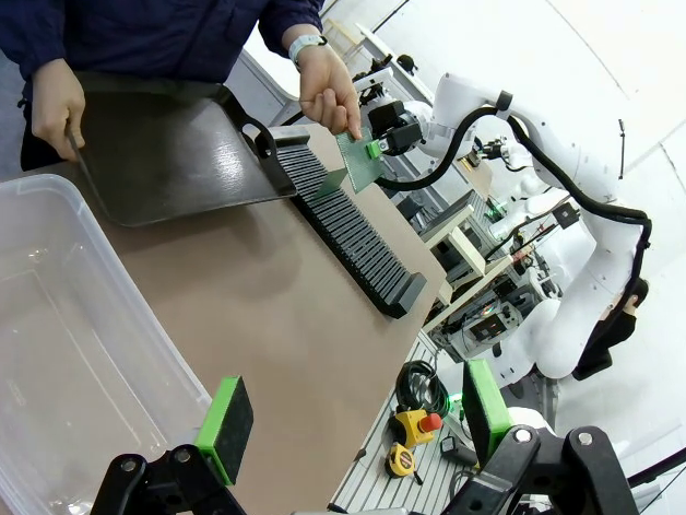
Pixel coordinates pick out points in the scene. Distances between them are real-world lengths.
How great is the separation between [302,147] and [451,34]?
278.1 cm

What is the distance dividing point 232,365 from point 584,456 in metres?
0.465

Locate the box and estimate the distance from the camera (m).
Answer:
(58, 324), 0.344 m

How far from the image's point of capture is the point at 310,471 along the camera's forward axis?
0.467 meters

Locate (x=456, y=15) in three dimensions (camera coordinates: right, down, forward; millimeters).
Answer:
(965, -2069, 2862)

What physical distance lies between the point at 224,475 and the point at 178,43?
679 millimetres

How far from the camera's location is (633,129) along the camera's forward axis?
2.606 m

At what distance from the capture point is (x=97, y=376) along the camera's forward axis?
348 millimetres

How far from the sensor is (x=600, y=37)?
245.6 cm

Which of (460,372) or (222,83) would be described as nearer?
(222,83)

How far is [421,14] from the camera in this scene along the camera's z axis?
296.4 centimetres

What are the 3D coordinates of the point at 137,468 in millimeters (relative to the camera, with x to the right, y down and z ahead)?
(-55, 56, 86)

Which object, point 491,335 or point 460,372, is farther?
point 491,335

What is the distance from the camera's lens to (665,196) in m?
2.646

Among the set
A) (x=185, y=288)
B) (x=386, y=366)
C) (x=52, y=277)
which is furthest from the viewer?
(x=386, y=366)

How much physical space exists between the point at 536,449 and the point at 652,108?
3.757 meters

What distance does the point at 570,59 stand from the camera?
2632 mm

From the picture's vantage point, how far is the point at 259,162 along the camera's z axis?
28.77 inches
